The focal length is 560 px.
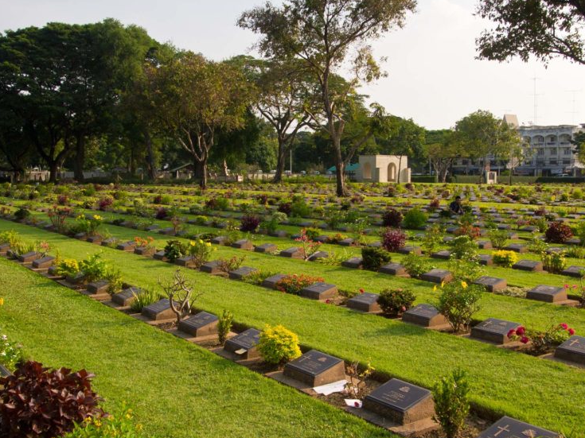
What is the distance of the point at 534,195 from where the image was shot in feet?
105

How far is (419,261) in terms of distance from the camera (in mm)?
10336

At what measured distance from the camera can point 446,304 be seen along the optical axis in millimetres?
7057

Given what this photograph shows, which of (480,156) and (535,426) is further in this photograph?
(480,156)

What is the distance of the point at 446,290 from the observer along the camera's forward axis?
713 cm

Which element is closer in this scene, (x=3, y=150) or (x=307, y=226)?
(x=307, y=226)

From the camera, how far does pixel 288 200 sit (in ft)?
90.4

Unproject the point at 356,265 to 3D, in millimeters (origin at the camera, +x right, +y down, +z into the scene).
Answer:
(1313, 954, 11365)

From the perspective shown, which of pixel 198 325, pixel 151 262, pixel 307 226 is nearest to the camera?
pixel 198 325

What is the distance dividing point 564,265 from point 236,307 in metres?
6.59

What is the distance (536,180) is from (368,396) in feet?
220

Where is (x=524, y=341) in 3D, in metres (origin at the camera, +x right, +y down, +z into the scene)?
(2.45, 1.29, 5.83)

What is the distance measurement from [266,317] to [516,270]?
18.9ft

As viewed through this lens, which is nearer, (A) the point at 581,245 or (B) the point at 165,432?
(B) the point at 165,432

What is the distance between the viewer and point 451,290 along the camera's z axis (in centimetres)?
707

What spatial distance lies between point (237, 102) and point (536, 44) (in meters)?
21.7

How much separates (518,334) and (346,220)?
39.6 ft

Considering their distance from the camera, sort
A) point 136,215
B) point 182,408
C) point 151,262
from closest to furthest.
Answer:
point 182,408 → point 151,262 → point 136,215

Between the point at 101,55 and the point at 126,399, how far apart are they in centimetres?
4809

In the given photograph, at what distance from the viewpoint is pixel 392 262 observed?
11.4m

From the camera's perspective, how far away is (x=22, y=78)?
4558cm

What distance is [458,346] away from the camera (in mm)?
6385

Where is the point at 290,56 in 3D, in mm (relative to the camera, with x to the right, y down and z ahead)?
(-72, -8855, 30562)
